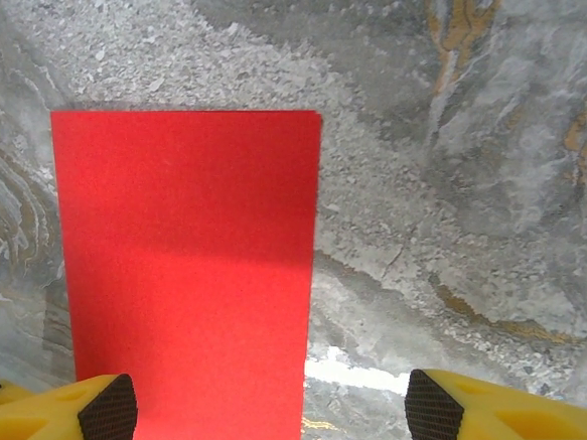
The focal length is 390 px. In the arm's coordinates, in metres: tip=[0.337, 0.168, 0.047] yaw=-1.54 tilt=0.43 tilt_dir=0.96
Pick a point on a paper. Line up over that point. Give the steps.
Paper: pixel (185, 262)
Spot straight below the gripper: (306, 333)
Error right in the picture ≈ -0.041 m
Error up in the picture ≈ 0.021 m
Picture right, in the arm's axes = (cos(yaw), sin(yaw)) = (cos(-1.54), sin(-1.54)) = (0.031, -1.000)
Picture up, in the arm's axes = (-sin(yaw), cos(yaw)) = (1.000, 0.031)
Move = error right × picture right + error up × picture up = -0.041 × (0.031, -1.000) + 0.021 × (1.000, 0.031) = (0.020, 0.042) m
Goal = tip + move = (0.337, 0.168) + (0.020, 0.042) = (0.357, 0.210) m
Distance to move = √(0.020² + 0.042²) = 0.047 m
Already lined up (within 0.02 m)? 0.047 ≥ 0.02, so no
